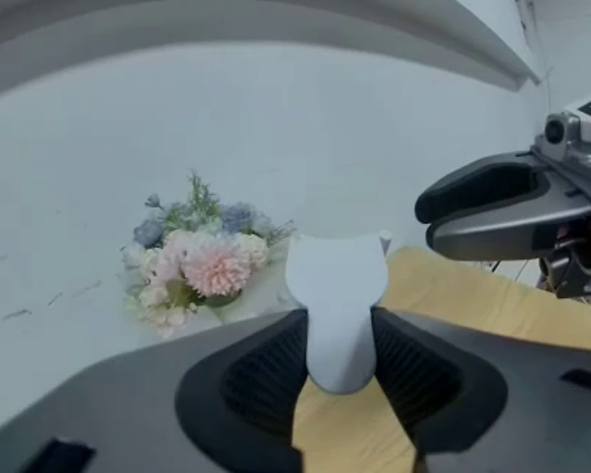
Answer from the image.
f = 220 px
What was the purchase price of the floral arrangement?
The photo cannot show its price.
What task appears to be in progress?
Grasping and moving a white object.
Give me the depth of pixel (344, 376). Answer in a sentence.
Its depth is about 0.096 metres.
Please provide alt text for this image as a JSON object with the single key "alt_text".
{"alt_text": "A robotic gripper holds a white object near a bouquet of pastel flowers, with a second gripper at the right."}
